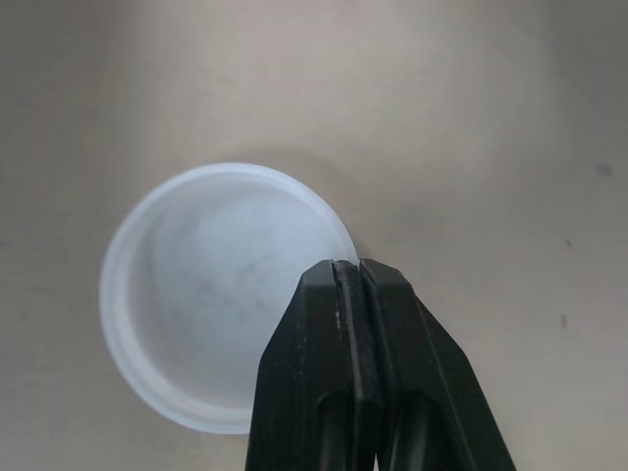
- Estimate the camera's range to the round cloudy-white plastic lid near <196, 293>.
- 0.103 meters
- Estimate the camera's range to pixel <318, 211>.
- 0.095 meters
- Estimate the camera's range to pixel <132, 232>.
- 0.094 meters
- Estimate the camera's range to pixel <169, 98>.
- 0.096 meters
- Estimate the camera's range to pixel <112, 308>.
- 0.092 meters
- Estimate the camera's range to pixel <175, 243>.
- 0.100 meters
